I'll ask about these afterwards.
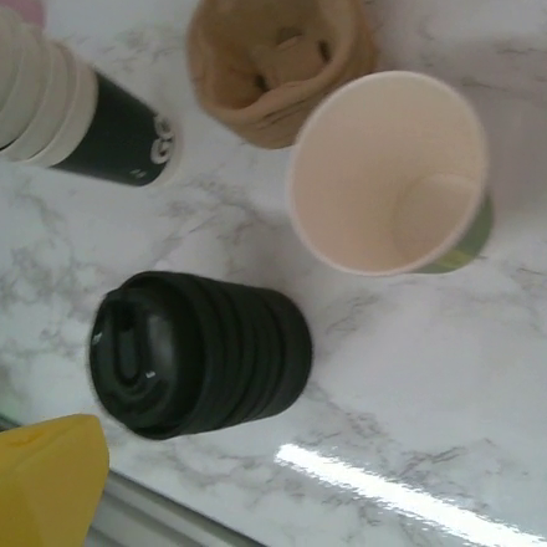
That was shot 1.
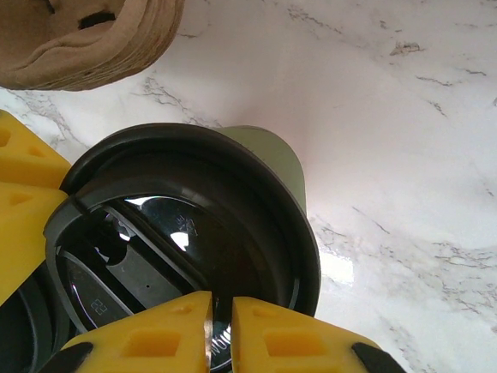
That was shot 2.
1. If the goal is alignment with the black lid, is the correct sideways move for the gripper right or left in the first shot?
left
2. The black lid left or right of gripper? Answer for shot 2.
left
